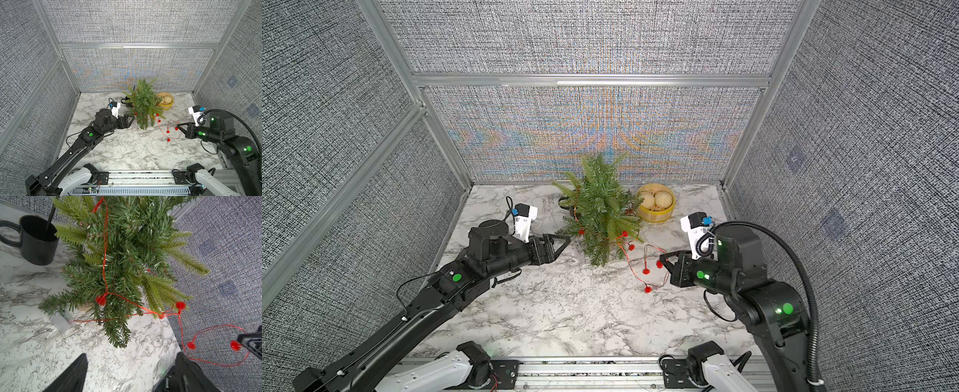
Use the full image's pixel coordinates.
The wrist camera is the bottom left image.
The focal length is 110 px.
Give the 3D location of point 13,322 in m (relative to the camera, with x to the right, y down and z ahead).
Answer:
(-0.269, 0.061, 0.245)

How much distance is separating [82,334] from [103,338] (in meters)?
0.070

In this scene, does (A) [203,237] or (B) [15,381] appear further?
(A) [203,237]

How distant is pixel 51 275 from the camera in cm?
34.0

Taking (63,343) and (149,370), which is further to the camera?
(149,370)

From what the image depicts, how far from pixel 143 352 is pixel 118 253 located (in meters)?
0.413

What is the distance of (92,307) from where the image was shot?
0.239 meters

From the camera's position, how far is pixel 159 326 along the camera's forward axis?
616mm

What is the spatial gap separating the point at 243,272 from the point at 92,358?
73.8 centimetres

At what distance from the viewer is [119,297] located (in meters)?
0.196

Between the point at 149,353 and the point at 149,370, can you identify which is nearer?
the point at 149,370

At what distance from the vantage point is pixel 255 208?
498mm

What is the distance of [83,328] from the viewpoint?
341mm

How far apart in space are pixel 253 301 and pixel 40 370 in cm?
82.9

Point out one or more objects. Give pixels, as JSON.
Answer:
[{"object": "small clear plastic box", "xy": [62, 320]}]

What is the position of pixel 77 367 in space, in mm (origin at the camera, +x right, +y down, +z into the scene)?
(-42, 54, 83)

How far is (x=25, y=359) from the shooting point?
0.234 metres

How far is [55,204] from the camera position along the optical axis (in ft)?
0.474
